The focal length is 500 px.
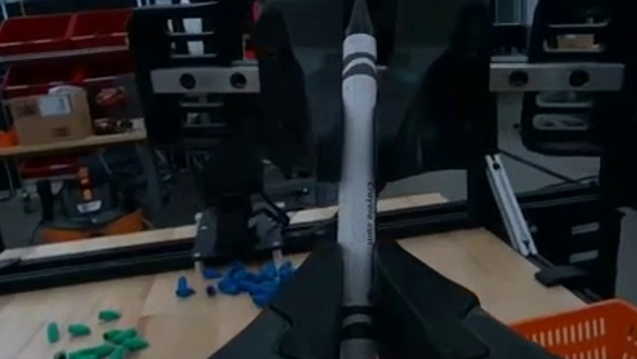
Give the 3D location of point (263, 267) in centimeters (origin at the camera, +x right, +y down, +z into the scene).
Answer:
(-7.2, 11.6, 65.9)

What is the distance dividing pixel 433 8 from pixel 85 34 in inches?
152.10

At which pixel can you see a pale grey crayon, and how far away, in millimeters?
(359, 176), 114 millimeters

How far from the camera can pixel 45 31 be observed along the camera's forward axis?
11.435ft

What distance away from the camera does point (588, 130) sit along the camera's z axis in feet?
0.623

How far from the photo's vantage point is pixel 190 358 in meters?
0.487

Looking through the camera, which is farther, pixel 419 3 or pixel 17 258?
pixel 17 258

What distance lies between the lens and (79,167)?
2.755 m

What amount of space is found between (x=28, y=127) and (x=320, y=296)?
284.6 cm

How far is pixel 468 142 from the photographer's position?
176mm

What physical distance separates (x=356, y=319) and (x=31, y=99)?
9.249 ft

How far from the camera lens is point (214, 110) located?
210 millimetres

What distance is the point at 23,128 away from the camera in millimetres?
2500

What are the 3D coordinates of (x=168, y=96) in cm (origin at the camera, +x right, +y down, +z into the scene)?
(-6.1, -3.4, 20.4)

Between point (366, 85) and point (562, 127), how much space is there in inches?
4.06

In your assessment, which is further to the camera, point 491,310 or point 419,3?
point 491,310

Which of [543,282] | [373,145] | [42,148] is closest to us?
[373,145]

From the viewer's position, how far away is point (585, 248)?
74.9cm
